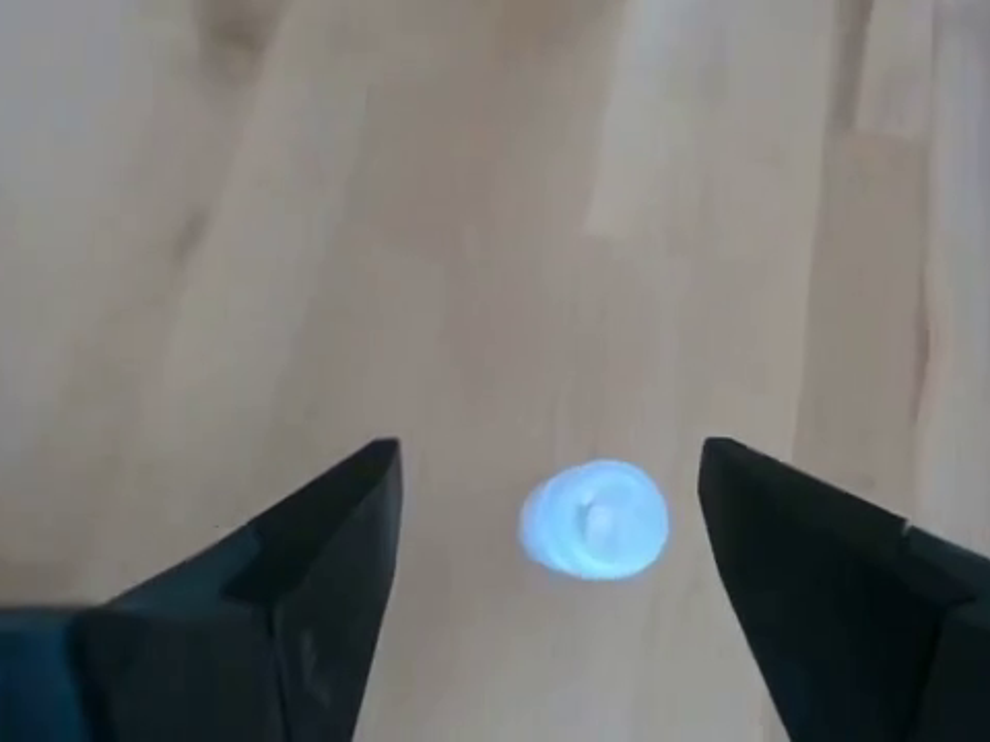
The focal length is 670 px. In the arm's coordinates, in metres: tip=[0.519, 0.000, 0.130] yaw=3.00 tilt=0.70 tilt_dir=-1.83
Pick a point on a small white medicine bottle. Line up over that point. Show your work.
Small white medicine bottle: at (592, 522)
Spot straight below the gripper: (473, 536)
Offset right in the picture ≈ 0.026 m
Offset up in the picture ≈ -0.001 m
Picture right, in the arm's axes = (cos(yaw), sin(yaw)) = (cos(3.00), sin(3.00)) = (-0.990, 0.141)
Picture up, in the arm's axes = (-sin(yaw), cos(yaw)) = (-0.141, -0.990)
Move = offset right × picture right + offset up × picture up = 0.026 × (-0.990, 0.141) + (-0.001) × (-0.141, -0.990) = (-0.026, 0.005) m
Goal = tip + move = (0.519, 0.000) + (-0.026, 0.005) = (0.493, 0.005) m
Distance to move = √((-0.026)² + 0.005²) = 0.026 m
Already lined up (within 0.02 m)? 0.026 ≥ 0.02, so no
